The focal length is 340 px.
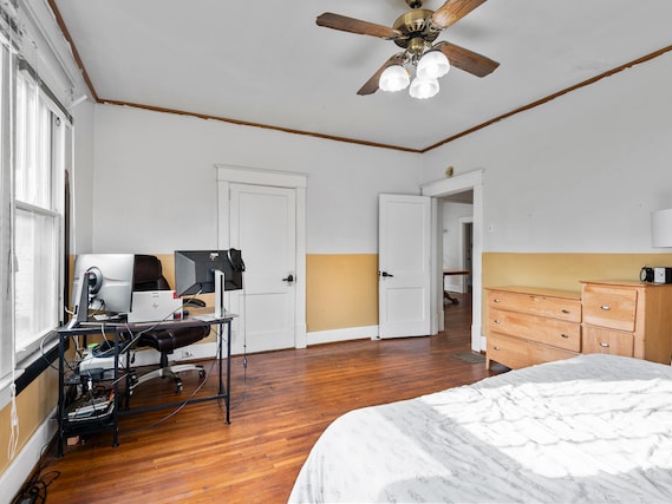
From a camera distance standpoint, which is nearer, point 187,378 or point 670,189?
point 670,189

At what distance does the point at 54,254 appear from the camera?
2.48m

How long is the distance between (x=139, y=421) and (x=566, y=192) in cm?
420

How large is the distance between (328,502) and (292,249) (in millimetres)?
3471

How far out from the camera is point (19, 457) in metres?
1.76

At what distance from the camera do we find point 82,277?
2.15m

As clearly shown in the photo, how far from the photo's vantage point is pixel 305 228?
14.6 feet

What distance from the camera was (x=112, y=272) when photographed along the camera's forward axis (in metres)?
2.21

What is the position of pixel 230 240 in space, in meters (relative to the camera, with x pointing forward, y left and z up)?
(4.02, 1.25, 0.14)

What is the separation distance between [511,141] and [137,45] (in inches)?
147

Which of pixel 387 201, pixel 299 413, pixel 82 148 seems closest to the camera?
pixel 299 413

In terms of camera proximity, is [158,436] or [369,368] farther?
[369,368]

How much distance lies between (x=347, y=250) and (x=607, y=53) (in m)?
3.22

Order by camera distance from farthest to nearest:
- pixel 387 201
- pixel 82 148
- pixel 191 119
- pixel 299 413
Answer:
1. pixel 387 201
2. pixel 191 119
3. pixel 82 148
4. pixel 299 413

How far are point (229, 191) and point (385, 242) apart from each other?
2.21 meters

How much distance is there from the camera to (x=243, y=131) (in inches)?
162

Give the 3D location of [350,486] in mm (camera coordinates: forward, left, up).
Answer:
(1003, -40, -688)

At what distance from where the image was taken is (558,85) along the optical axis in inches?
128

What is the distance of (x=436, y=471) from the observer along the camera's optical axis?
942mm

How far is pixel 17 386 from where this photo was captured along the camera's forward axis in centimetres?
174

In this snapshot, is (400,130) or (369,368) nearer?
(369,368)

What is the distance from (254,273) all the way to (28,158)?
7.85 feet

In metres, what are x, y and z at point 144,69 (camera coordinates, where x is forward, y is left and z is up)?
(2.90, 1.64, 1.57)
